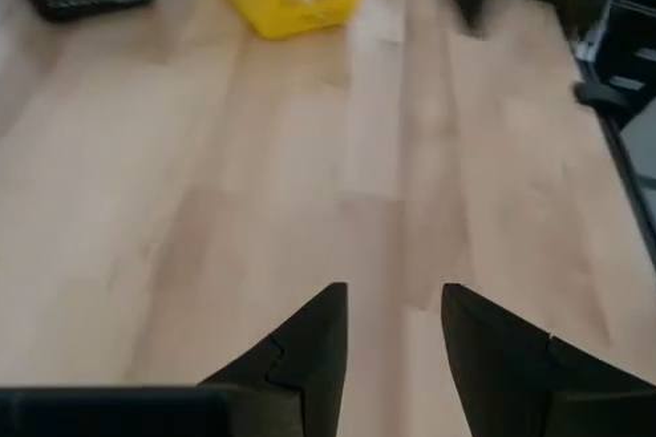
Please give the horizontal and the vertical move that line up the jaws with the yellow bin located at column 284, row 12.
a) 6.9 cm right / 10.2 cm down
b) 6.9 cm right / 10.2 cm up
c) 6.9 cm left / 10.2 cm up
d) 6.9 cm left / 10.2 cm down
c
Looking down the gripper's axis, how far ahead of the tips is the yellow bin?
a) 14.0 cm
b) 27.7 cm
b
